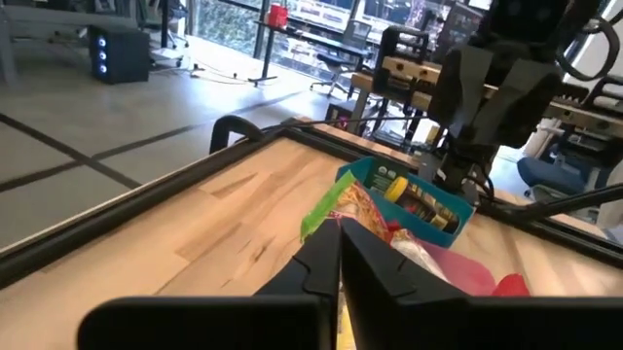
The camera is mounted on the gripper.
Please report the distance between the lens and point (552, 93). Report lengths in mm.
198 mm

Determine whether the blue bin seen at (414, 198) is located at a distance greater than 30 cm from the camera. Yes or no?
yes

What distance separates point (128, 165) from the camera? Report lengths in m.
2.039 m

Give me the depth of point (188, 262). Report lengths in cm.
32.8 cm

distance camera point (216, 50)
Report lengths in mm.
4905 mm

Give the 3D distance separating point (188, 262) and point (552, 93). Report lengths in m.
0.342 m

